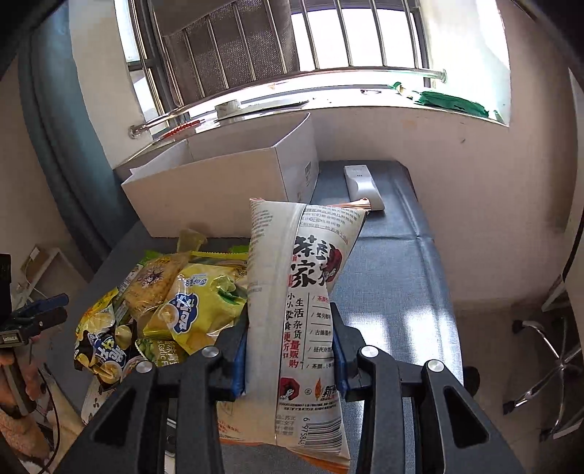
Guess how far the spot at (358, 275) is from the lens. Answer: 22.1 centimeters, roughly.
Guess how far the spot at (232, 366) is from the lens. Answer: 7.1 centimeters, roughly.
Guess how far the spot at (241, 106) is from the lens. Answer: 68.8 centimeters, roughly.
Guess how far the spot at (158, 167) is from the lens. Answer: 36.7 centimeters, roughly.
Guess how far the spot at (388, 148) is from the lens. Answer: 40.1 centimeters, roughly.
Guess how far the spot at (148, 232) is from the lens. Answer: 38.8 centimeters, roughly.
Please estimate how far the spot at (232, 366) lies from the spot at (358, 275). Answer: roughly 17.7 centimeters
